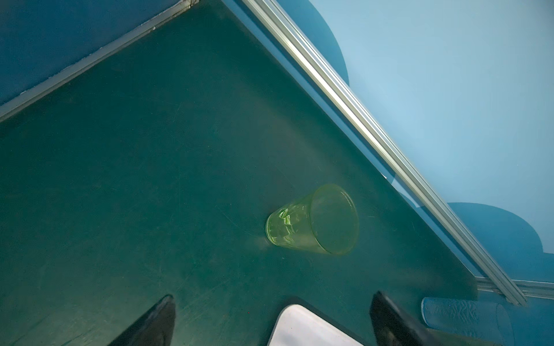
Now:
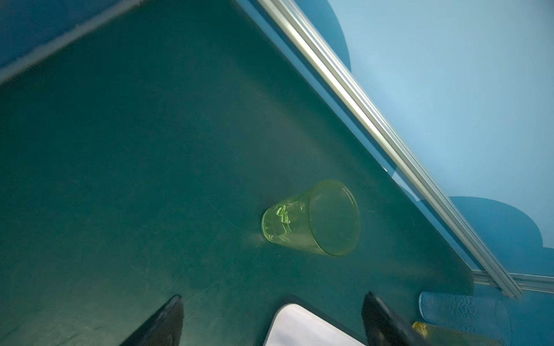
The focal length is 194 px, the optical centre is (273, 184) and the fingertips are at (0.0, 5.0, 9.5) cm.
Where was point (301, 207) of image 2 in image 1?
[303, 208]
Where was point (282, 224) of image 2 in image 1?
[286, 226]
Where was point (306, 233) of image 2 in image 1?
[308, 233]
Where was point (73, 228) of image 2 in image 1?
[94, 229]
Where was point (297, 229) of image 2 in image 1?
[300, 230]
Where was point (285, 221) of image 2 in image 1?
[288, 223]
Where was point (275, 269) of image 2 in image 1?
[278, 271]
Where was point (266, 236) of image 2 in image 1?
[270, 239]
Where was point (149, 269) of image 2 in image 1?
[162, 268]
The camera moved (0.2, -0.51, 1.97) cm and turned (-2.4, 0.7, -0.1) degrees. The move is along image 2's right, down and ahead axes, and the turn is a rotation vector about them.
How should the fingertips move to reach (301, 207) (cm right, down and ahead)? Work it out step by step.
Same point in image 1: (303, 208)
Lens distortion: small
With the camera's turn undone = (303, 208) rotated by (2.4, -0.7, 0.1) degrees = (300, 200)
Parallax in y = 200 - 207 = -7 px, too small to triangulate
Estimated depth ≈ 20.8 cm
Right of the camera ≈ 3.0 cm
Down from the camera ≈ 2.3 cm
From the fingertips = (right, down, depth) - fingertips = (3.0, 2.3, 20.8) - (0.0, 5.0, 9.5) = (3.0, -2.7, 11.3) cm
Between the fingers? no
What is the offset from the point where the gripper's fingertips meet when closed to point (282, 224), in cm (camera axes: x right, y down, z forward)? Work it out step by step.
Same point in image 1: (286, 226)
Lens distortion: small
With the camera's turn undone = (286, 226) rotated by (2.4, -0.7, 0.1) degrees = (283, 218)
Parallax in y = 218 - 224 = -6 px, too small to triangulate
Estimated depth ≈ 24.1 cm
Right of the camera ≈ 1.2 cm
Down from the camera ≈ 4.6 cm
From the fingertips = (right, down, depth) - fingertips = (1.2, 4.6, 24.1) - (0.0, 5.0, 9.5) = (1.2, -0.4, 14.6) cm
Between the fingers? no
